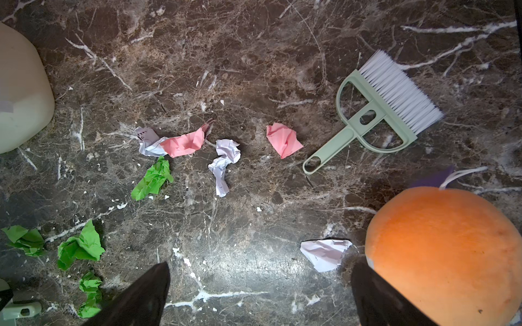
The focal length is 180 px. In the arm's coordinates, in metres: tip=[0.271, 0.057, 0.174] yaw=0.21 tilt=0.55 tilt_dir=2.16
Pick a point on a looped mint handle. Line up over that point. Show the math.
Looped mint handle: at (356, 129)
Where the gripper would land: (282, 212)
Gap right in the picture ≈ 0.094 m
Gap up in the picture ≈ 0.103 m
Picture right, in the arm's axes = (cos(yaw), sin(yaw)) = (cos(0.21), sin(0.21)) = (0.978, 0.208)
Picture up, in the arm's axes = (-sin(yaw), cos(yaw)) = (-0.208, 0.978)
Move = gap right * picture right + gap up * picture up = 0.094 * (0.978, 0.208) + 0.103 * (-0.208, 0.978) = (0.071, 0.120) m
Target = tip + move = (0.271, 0.057) + (0.071, 0.120) = (0.342, 0.177) m
Length of the move = sqrt(0.071^2 + 0.120^2) = 0.139 m
Already lined up (within 0.02 m)? 0.139 >= 0.02, so no
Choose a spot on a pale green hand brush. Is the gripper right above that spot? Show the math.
Pale green hand brush: at (399, 103)
Where the gripper would land: (282, 212)
Gap right in the picture ≈ 0.144 m
Gap up in the picture ≈ 0.131 m
Picture right, in the arm's axes = (cos(yaw), sin(yaw)) = (cos(0.21), sin(0.21)) = (0.978, 0.208)
Picture up, in the arm's axes = (-sin(yaw), cos(yaw)) = (-0.208, 0.978)
Move = gap right * picture right + gap up * picture up = 0.144 * (0.978, 0.208) + 0.131 * (-0.208, 0.978) = (0.114, 0.158) m
Target = tip + move = (0.271, 0.057) + (0.114, 0.158) = (0.385, 0.215) m
Length of the move = sqrt(0.114^2 + 0.158^2) = 0.195 m
Lined up (within 0.02 m)? 0.195 >= 0.02, so no
